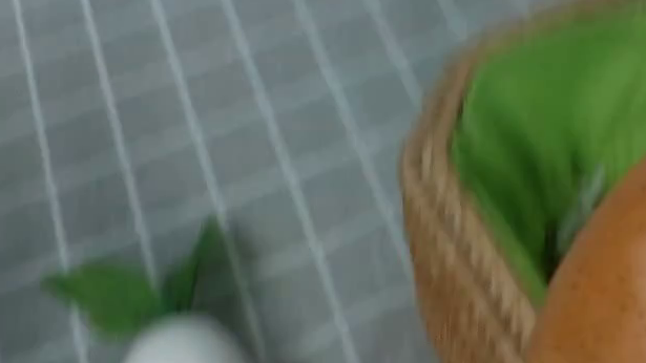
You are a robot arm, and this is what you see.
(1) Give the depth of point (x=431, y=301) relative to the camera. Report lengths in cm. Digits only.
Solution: 39.4
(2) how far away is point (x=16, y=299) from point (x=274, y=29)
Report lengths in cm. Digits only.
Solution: 21.4
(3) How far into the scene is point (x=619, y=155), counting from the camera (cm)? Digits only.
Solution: 39.5
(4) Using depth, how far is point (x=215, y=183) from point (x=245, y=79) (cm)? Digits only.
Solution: 7.6
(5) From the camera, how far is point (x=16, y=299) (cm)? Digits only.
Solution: 50.0
